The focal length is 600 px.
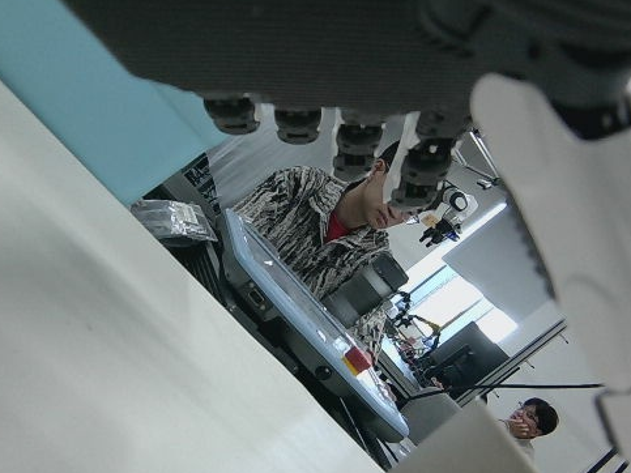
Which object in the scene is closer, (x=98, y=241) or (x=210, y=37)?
(x=210, y=37)

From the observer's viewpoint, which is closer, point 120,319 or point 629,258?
point 629,258

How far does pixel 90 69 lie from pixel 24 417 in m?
0.260

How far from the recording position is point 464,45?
0.078 meters

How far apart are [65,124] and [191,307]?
14.1 cm

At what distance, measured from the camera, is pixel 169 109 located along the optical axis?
1.272 feet

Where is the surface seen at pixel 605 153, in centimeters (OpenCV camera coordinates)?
(3.4, -1.0, 7.2)

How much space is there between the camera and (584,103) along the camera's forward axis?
0.236 ft

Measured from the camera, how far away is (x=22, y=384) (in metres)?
0.182

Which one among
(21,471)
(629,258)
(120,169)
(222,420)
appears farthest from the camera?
(120,169)

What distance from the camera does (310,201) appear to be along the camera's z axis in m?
1.680

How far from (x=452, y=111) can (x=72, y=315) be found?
0.173 meters

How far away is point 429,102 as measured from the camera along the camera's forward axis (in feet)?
0.288

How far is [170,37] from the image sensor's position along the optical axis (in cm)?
8.2

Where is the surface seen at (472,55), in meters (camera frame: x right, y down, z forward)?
(0.021, -0.024, 0.081)

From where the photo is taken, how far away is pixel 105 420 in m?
0.207

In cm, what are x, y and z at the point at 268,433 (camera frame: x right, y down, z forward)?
(-2.7, 11.2, 34.0)

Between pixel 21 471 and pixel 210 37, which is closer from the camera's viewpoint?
pixel 210 37

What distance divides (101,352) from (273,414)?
16.2cm

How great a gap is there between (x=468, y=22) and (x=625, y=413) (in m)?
0.057

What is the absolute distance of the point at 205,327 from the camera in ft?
1.237

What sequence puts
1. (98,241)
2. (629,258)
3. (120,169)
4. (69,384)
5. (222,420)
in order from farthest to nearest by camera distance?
(120,169), (98,241), (222,420), (69,384), (629,258)

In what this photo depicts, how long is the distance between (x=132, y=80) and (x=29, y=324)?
0.215 meters
